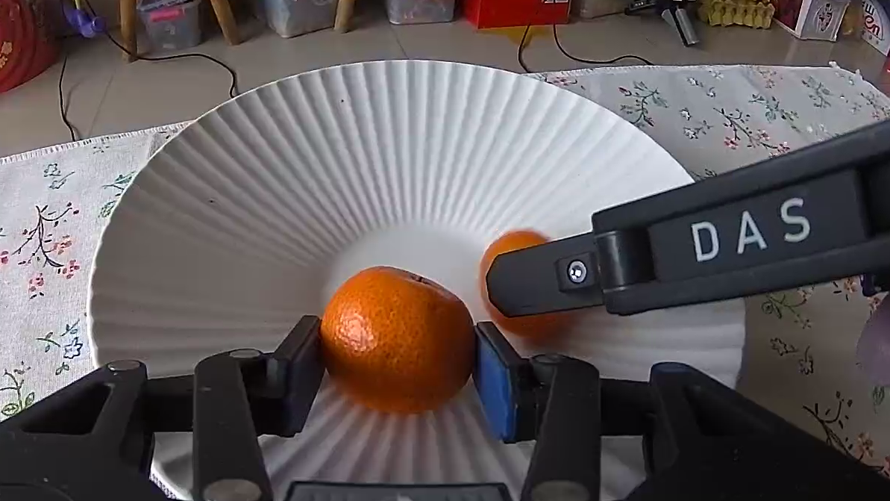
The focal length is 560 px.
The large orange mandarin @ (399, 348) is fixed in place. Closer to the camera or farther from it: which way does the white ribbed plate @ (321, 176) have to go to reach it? Closer
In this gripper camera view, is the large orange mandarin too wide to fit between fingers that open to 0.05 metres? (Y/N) N
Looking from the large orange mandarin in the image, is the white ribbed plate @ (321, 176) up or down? Up
